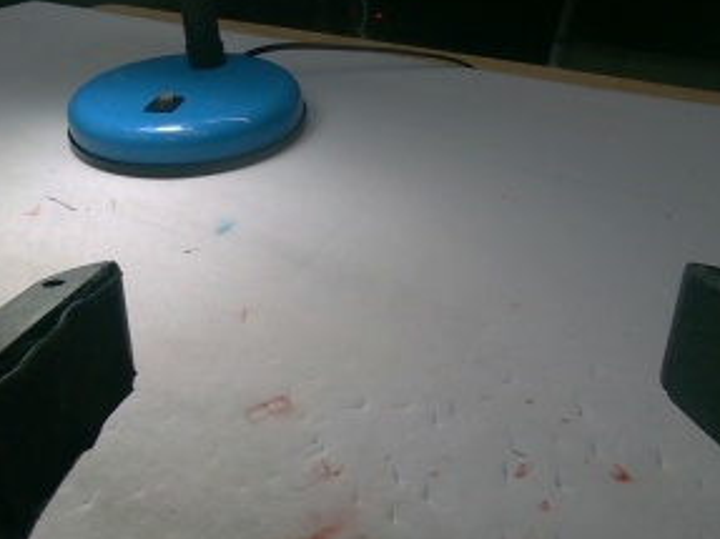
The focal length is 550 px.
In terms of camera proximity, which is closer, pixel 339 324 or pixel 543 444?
pixel 543 444

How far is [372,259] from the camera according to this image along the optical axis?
0.747 feet

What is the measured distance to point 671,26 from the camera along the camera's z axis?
1171 millimetres

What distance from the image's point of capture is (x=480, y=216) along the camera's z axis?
0.255 m

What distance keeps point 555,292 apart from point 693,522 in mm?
92

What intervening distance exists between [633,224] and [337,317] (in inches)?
5.91

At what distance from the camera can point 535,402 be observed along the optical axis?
6.71 inches

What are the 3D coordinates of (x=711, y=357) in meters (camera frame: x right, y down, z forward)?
(0.050, 0.013, 0.079)

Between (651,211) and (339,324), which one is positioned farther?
(651,211)

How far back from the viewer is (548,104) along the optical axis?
36.8 cm

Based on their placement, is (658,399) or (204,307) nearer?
(658,399)

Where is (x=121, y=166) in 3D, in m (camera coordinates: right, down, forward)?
(-0.128, -0.055, 0.290)

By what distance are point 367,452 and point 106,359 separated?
94mm

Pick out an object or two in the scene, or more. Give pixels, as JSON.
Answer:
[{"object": "black cord", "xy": [360, 48]}]

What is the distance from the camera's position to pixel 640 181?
28.5 centimetres

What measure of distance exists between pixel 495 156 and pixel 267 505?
0.228 meters

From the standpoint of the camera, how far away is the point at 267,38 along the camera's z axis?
18.86 inches

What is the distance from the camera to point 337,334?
19.3cm
